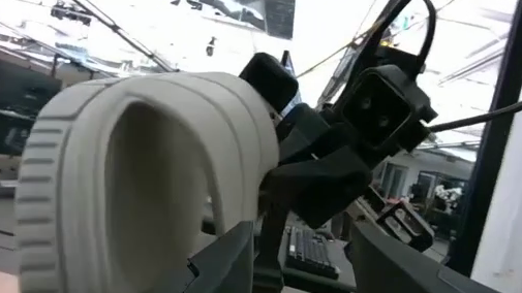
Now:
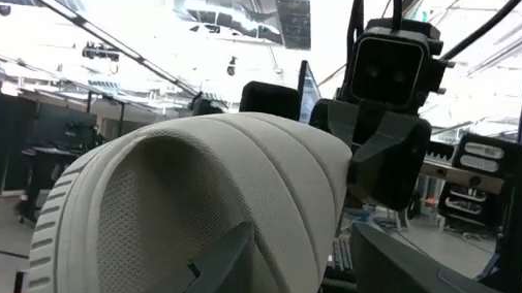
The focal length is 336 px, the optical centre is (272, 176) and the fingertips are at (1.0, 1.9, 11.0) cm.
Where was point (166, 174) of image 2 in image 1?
[148, 148]
